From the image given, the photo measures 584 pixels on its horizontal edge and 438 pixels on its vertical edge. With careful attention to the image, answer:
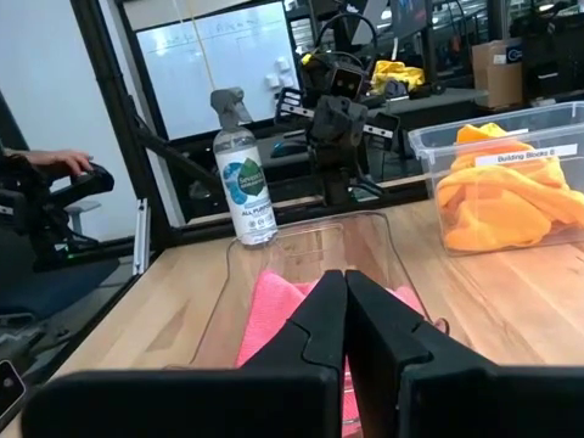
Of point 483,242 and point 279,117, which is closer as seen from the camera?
point 483,242

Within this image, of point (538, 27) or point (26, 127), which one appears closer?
point (538, 27)

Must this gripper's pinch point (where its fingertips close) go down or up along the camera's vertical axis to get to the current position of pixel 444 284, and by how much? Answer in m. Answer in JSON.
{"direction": "down", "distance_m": 0.059}

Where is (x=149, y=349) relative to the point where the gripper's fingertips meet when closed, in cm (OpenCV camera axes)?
(-18.1, 13.4, 35.7)

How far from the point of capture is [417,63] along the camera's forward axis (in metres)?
1.476

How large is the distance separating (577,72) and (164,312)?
2430 millimetres

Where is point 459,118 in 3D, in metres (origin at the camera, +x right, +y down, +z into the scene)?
(0.461, -0.276, 1.065)

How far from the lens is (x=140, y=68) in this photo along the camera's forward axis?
138.49 inches

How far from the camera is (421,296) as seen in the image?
0.448 metres

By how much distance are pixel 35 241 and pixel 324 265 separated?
62.3 centimetres

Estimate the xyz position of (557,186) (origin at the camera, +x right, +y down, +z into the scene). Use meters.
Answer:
(0.321, -0.039, 0.460)

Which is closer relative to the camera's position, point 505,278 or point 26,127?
point 505,278

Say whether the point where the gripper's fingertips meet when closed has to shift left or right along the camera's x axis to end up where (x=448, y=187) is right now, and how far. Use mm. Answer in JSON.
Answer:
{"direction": "right", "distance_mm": 180}

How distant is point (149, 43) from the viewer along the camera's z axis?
136.46 inches

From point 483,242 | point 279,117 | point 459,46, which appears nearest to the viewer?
point 483,242

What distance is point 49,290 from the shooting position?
179.2cm

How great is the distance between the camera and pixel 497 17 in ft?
9.748

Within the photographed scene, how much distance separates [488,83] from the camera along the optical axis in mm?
2252

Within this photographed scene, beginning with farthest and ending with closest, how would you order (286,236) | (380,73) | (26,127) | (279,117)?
(26,127) > (380,73) > (286,236) > (279,117)

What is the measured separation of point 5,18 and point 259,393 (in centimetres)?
373.8

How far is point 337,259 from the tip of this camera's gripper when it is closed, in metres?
0.487

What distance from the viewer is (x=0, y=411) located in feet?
1.277

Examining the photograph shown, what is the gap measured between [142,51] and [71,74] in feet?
2.178

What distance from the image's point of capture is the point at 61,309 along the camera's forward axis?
177.4 centimetres

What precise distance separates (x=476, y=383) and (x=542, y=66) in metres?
2.513

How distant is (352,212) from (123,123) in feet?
1.501

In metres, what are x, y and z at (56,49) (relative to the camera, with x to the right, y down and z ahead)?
(-1.758, -1.270, 3.012)
